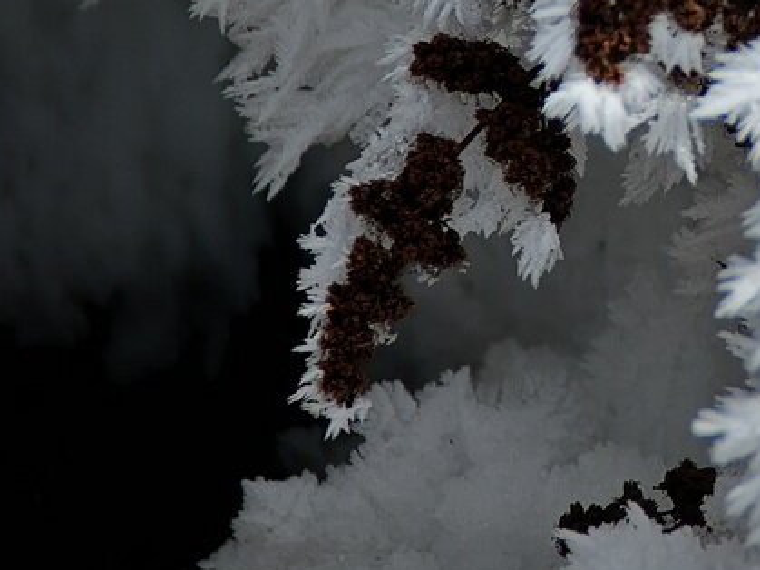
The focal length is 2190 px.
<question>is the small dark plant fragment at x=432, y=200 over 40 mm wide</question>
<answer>nope</answer>
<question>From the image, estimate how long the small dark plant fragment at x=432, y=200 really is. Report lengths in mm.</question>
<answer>39 mm</answer>
